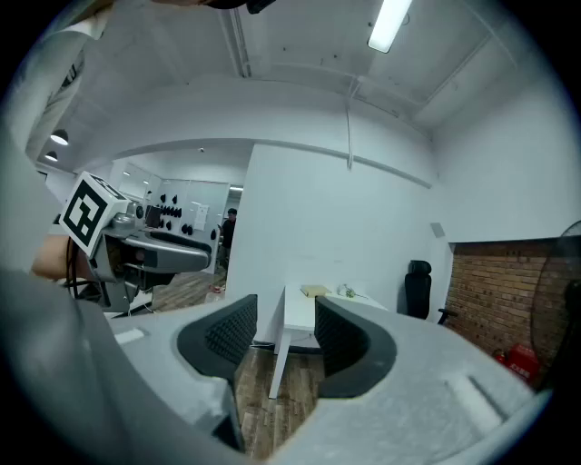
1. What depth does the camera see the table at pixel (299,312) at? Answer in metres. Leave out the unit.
0.73
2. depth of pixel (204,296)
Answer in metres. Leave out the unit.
1.87
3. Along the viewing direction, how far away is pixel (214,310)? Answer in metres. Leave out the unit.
0.07
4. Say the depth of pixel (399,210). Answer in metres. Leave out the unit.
1.27
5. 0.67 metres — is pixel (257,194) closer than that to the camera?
Nope.
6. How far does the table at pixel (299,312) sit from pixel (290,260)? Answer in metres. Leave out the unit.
0.51
